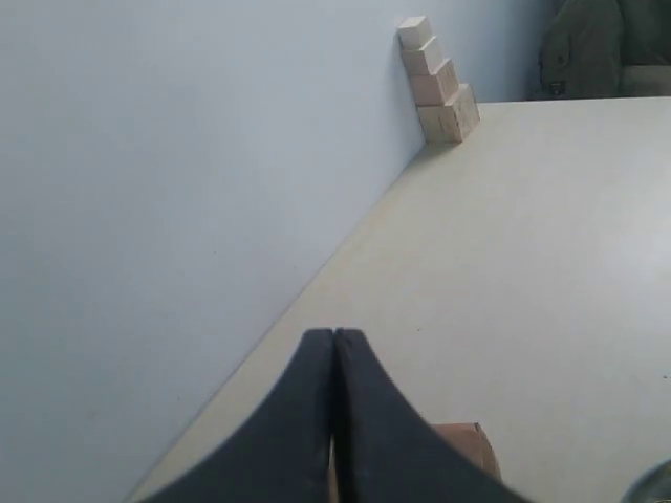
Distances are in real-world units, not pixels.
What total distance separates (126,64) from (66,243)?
20.2 cm

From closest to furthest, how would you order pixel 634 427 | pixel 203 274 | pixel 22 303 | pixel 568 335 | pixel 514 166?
pixel 634 427 → pixel 22 303 → pixel 568 335 → pixel 203 274 → pixel 514 166

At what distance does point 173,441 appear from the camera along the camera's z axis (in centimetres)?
69.4

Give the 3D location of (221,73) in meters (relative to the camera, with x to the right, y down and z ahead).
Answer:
(-0.141, -0.195, 0.655)

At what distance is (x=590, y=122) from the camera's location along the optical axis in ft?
2.885

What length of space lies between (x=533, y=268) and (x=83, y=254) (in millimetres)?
548

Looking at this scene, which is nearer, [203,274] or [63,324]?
[63,324]

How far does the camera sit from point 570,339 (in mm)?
583

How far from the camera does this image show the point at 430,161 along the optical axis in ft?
3.214

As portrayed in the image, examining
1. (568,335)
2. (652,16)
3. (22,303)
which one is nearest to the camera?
(22,303)

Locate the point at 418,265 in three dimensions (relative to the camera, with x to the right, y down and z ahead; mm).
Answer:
(128, 56, 772)

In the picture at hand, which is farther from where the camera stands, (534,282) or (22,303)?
(534,282)

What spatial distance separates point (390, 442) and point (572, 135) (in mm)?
909

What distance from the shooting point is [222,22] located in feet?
2.110

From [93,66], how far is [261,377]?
44.4cm

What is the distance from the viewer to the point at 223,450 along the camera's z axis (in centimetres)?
7.0

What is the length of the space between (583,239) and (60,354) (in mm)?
649

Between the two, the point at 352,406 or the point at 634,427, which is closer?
the point at 352,406

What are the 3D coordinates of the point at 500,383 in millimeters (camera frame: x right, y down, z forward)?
(185, 171, 574)

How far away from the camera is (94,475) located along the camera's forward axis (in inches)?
24.32

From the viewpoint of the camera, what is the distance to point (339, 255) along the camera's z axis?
86.8cm

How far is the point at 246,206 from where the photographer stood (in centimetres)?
72.1

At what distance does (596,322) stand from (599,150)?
34.3 centimetres
